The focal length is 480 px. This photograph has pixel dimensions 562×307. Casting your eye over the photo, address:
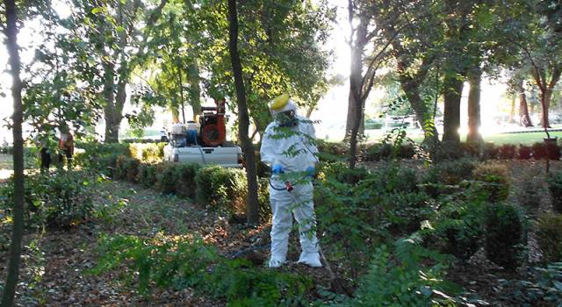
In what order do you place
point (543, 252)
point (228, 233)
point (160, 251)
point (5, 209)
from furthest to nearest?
point (228, 233) > point (5, 209) > point (543, 252) > point (160, 251)

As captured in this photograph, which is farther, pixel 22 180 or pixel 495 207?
pixel 495 207

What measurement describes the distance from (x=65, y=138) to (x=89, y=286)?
1.47m

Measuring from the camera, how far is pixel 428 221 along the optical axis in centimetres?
325

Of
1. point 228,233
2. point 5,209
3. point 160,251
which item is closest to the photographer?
point 160,251

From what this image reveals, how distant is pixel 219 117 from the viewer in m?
14.1

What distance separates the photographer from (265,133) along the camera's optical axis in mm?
4715

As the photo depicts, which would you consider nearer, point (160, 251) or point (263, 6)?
point (160, 251)

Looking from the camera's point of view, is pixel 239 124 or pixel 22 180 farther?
pixel 239 124

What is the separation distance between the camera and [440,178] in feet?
25.9

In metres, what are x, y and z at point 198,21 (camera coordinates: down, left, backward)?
(-1.91, 1.19, -6.96)

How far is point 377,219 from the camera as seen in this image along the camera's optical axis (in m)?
3.48

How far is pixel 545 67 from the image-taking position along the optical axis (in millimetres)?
13852

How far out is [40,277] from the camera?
14.1 ft

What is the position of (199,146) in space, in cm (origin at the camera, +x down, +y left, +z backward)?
(-22, 235, -1390)

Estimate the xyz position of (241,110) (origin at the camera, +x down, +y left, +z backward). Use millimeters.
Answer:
(-603, 555, -6680)

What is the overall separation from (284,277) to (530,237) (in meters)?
4.36

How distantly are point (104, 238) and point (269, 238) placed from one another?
9.51 ft

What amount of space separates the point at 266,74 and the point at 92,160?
146 inches

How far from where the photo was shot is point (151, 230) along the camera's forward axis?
270 inches

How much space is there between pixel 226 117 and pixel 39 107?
13.2 feet

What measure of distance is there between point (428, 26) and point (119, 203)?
5945 mm

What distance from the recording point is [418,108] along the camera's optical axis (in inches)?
148
